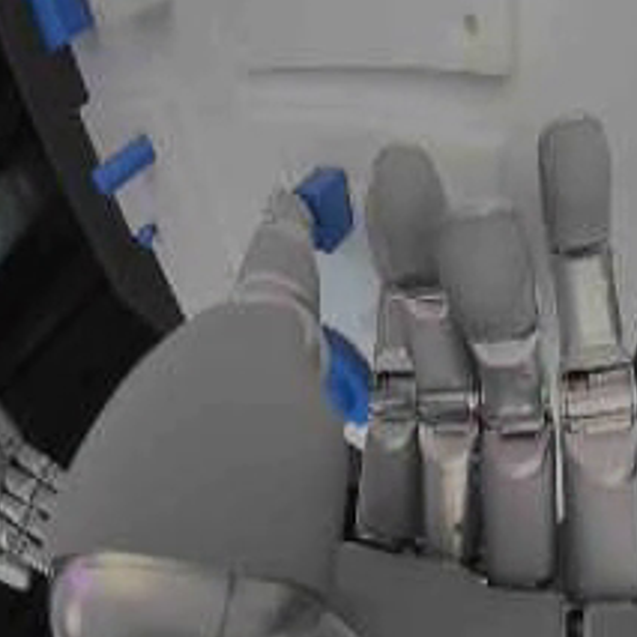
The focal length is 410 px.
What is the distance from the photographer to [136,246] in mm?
438

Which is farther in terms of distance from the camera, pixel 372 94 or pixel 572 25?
pixel 372 94

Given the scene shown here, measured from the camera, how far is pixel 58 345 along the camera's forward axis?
4.003ft

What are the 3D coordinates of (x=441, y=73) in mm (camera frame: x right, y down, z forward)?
(35, -57, 107)

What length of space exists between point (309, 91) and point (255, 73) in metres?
0.029

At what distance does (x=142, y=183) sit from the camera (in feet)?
0.886

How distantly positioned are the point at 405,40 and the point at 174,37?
5.11 inches

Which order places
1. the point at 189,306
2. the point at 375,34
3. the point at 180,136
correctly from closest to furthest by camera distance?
1. the point at 375,34
2. the point at 180,136
3. the point at 189,306

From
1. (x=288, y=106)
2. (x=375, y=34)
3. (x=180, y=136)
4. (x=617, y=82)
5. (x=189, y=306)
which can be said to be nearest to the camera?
(x=617, y=82)

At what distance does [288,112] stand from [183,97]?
8.1cm

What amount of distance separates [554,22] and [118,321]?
1337 mm

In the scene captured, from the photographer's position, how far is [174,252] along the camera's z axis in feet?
0.983

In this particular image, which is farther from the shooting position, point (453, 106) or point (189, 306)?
point (189, 306)

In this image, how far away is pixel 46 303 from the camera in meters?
1.228

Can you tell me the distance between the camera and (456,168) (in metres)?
0.114

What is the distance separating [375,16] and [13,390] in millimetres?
1464

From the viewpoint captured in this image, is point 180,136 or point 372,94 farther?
point 180,136

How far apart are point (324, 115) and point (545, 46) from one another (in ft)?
0.256

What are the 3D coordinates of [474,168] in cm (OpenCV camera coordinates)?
(4.5, -3.5, 11.0)

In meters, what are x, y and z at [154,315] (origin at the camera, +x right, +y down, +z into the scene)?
(-0.239, -0.004, 0.570)

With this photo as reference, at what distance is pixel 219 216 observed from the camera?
0.245 m

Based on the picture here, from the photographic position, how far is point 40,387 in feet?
3.637

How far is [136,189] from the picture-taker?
28.6 centimetres
